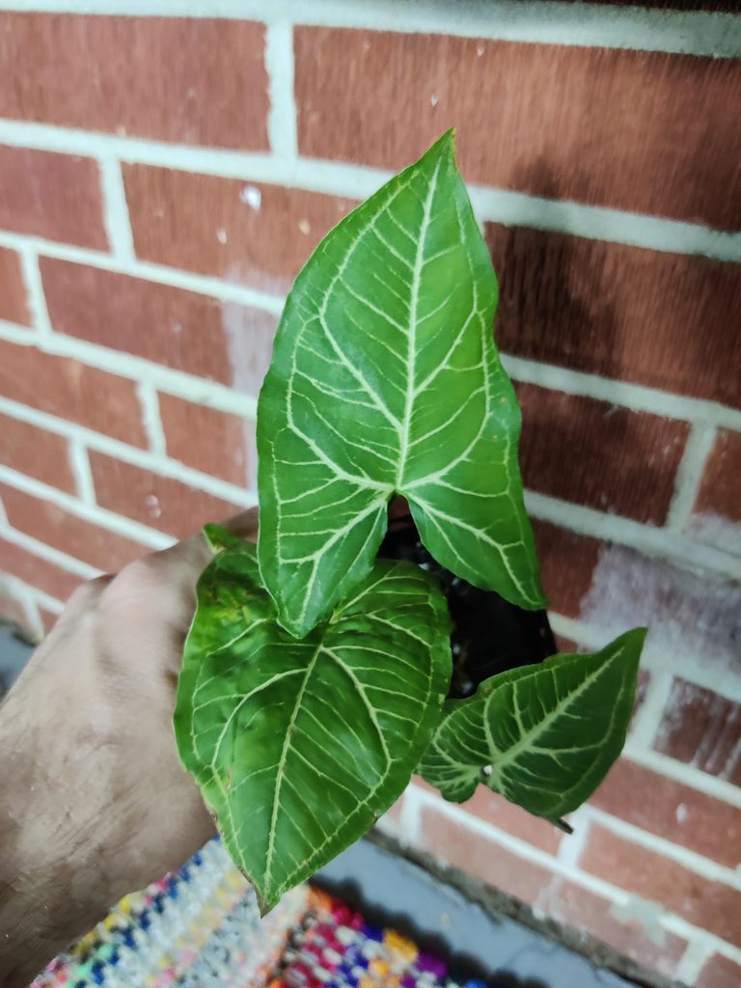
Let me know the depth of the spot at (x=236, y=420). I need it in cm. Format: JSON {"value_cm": 92.9}
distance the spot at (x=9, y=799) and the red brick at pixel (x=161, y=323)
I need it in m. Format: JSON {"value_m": 0.371}
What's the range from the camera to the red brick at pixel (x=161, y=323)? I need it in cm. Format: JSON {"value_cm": 92.1}
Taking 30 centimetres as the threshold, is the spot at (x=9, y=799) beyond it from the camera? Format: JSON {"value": true}
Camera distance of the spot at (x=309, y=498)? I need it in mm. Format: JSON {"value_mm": 620}
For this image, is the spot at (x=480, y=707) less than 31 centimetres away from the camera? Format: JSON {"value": false}
